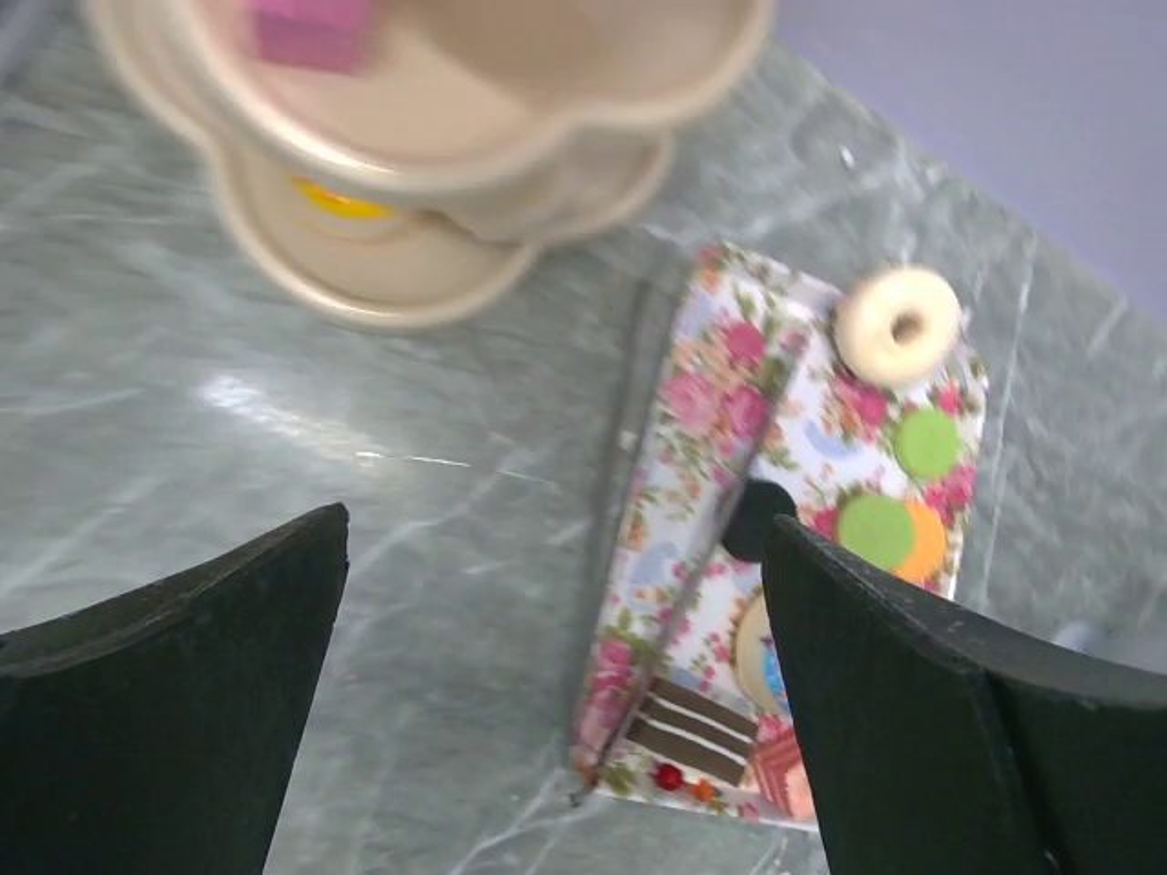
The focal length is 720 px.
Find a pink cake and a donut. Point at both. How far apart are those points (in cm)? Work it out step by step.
Pink cake: at (318, 35), depth ≈ 20.7 cm
Donut: at (898, 327), depth ≈ 41.1 cm
Offset across the image ≈ 26.6 cm
Depth offset = 41.1 − 20.7 = 20.4 cm
Straight-line distance = √(offset across the image² + depth offset²) = √(26.6² + 20.4²) = 33.5 cm
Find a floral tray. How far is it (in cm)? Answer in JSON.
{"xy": [759, 401], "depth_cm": 40.9}
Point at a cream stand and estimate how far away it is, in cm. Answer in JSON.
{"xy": [500, 132], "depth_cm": 23.8}
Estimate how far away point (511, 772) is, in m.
0.351
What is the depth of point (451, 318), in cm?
34.7
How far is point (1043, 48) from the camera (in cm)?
38.5
